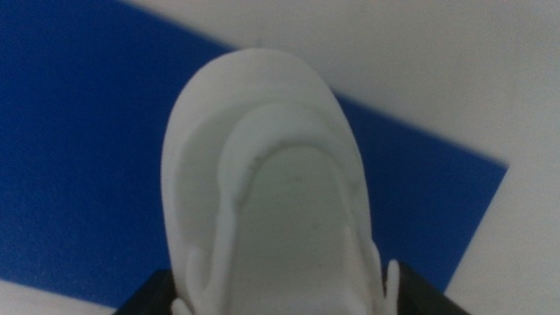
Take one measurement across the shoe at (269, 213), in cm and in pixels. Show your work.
Physical size ≈ 7.1 cm
Endpoints: (165, 222), (367, 205)
Apparent size = sqrt((367 - 165)^2 + (222 - 205)^2) = 203 px
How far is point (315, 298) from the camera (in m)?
0.146
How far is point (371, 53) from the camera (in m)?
0.159
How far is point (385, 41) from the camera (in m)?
0.160
